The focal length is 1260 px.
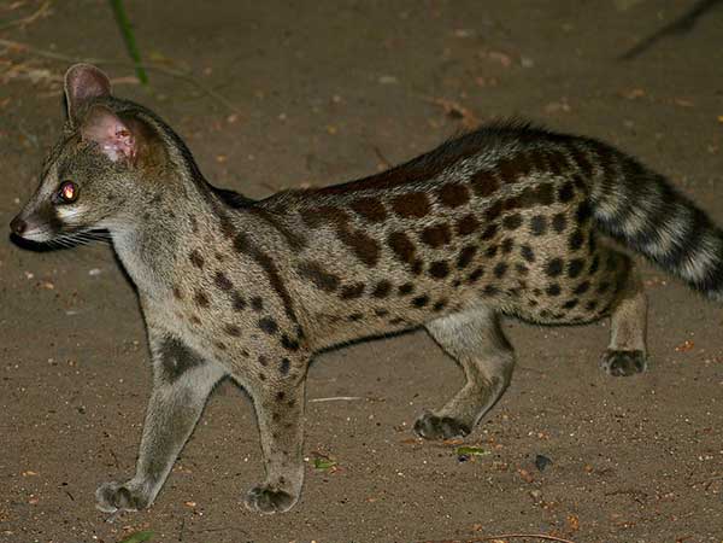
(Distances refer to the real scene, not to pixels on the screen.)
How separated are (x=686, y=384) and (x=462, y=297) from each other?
56.4 inches

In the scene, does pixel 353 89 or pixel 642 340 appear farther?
pixel 353 89

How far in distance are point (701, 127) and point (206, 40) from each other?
159 inches

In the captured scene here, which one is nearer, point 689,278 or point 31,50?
point 689,278

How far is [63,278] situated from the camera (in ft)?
26.0

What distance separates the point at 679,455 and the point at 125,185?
3119mm

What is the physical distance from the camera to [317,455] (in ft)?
21.6

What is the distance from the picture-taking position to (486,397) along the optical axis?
6934 mm

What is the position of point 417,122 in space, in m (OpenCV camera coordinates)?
(0.42, -1.12, 9.49)

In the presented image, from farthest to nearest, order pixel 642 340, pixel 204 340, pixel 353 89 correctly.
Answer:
pixel 353 89 > pixel 642 340 > pixel 204 340

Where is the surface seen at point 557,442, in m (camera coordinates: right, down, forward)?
(1.03, 0.90, 6.64)

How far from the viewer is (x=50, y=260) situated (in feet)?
26.4

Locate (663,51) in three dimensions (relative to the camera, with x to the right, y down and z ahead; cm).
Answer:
(252, -184, 1054)

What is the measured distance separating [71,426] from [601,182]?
314 cm

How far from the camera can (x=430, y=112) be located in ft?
31.6

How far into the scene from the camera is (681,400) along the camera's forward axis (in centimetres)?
696

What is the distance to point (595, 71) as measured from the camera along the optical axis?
10.2 m

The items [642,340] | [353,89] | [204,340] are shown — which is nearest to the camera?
[204,340]

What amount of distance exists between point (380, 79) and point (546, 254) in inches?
151

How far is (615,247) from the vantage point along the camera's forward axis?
25.9 ft

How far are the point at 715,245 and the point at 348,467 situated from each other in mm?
2418

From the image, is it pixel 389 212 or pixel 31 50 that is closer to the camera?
pixel 389 212

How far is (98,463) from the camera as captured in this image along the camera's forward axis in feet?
21.3
